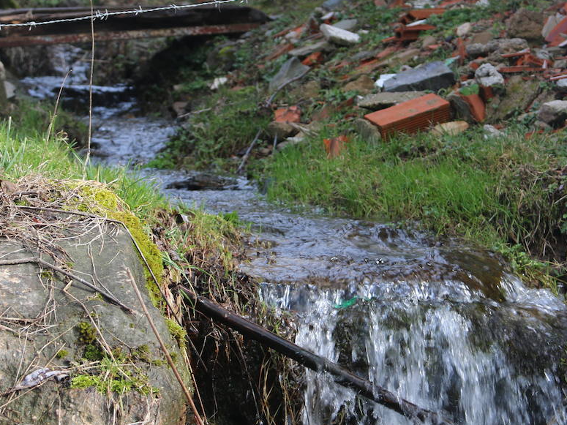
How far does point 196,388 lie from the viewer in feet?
10.7

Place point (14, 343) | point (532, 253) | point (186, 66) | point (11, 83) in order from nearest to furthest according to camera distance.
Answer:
point (14, 343) < point (532, 253) < point (11, 83) < point (186, 66)

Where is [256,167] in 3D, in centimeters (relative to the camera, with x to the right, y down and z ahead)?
(-22, -38, 665)

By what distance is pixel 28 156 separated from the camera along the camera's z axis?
165 inches

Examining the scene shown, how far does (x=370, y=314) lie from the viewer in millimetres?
3774

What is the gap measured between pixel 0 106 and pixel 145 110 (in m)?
2.60

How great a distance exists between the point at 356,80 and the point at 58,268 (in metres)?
5.03

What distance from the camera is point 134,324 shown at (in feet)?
9.30

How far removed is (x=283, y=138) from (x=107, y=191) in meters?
3.58

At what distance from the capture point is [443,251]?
457 cm

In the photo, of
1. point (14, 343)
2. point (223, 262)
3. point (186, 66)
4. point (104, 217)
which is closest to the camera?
point (14, 343)

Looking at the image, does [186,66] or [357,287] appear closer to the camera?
[357,287]

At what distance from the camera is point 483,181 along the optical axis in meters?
5.02

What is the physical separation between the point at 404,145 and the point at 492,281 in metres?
1.88

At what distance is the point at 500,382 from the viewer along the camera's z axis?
368cm

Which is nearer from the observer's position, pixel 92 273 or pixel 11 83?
pixel 92 273

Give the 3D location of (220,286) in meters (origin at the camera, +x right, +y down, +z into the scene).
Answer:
(-0.28, 0.34, 3.70)

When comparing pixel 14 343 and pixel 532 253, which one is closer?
pixel 14 343

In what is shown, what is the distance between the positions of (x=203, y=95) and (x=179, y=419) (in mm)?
6562

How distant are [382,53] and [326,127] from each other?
62.2 inches

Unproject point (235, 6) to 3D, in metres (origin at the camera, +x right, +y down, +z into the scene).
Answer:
(-0.62, -2.71, 10.47)

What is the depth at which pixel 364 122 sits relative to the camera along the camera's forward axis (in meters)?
6.26

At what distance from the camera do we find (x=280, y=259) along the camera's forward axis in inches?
170
